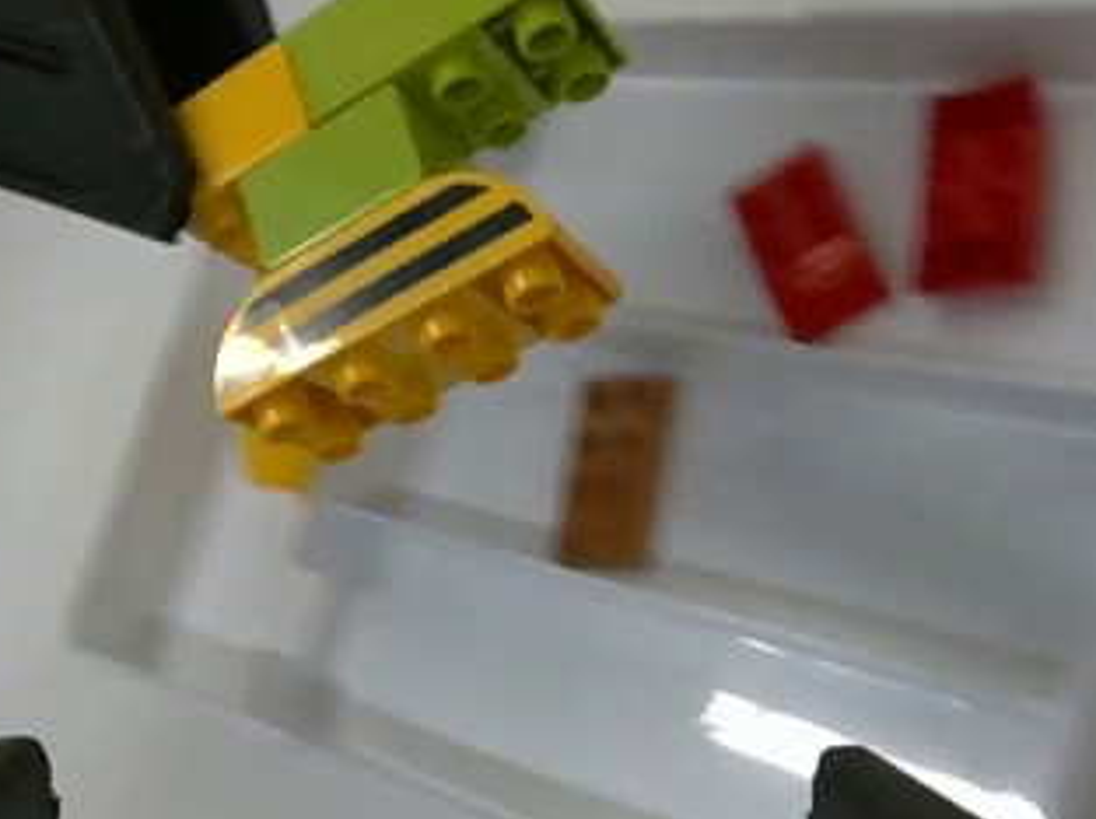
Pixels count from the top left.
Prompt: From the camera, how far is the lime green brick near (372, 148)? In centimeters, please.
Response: 21.8 centimeters.

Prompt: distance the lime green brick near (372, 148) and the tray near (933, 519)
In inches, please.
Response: 8.9 inches.

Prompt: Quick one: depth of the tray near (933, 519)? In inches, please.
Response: 15.1 inches.

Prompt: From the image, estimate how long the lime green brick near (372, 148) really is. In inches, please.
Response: 1.3 inches.

